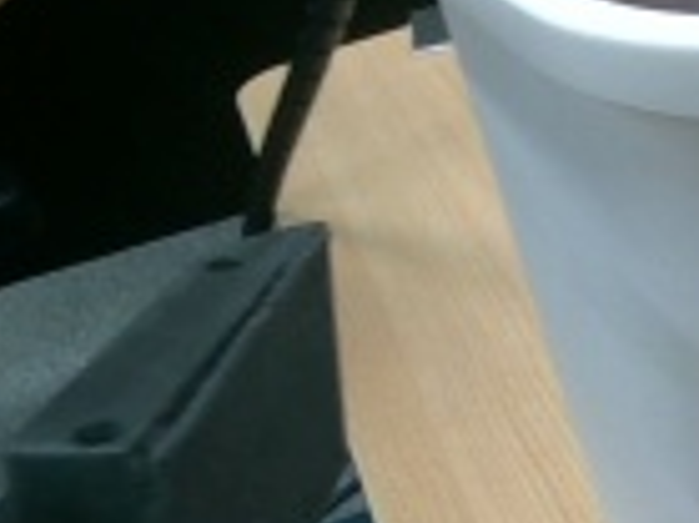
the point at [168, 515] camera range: 2.8 in
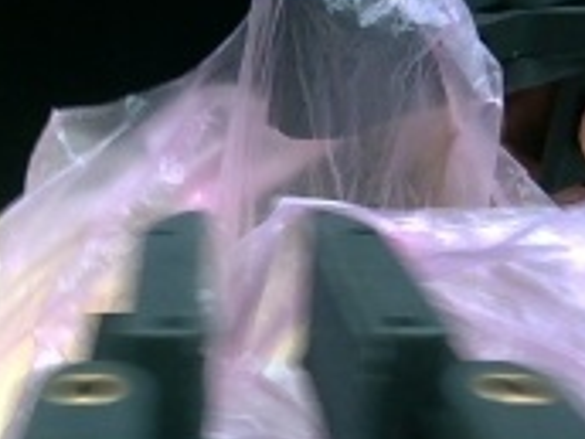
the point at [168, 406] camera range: 3.2 in
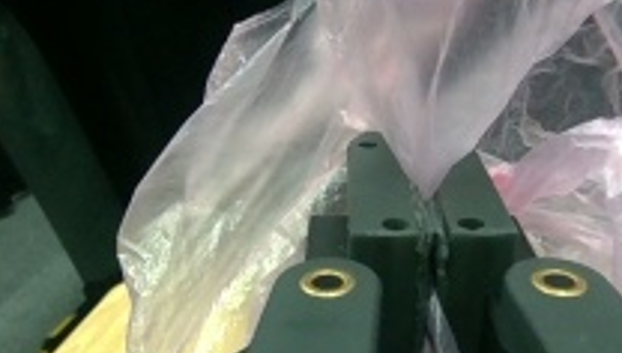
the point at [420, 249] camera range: 3.3 in
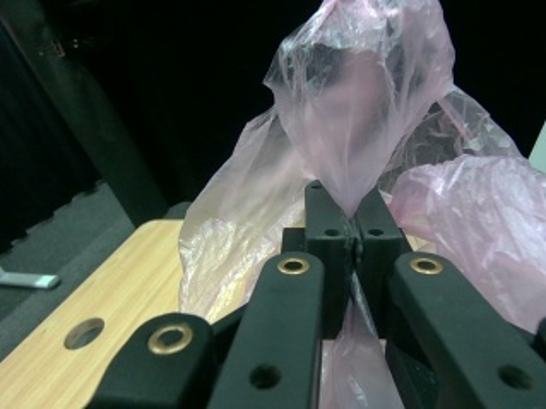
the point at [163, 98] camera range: 54.0 in
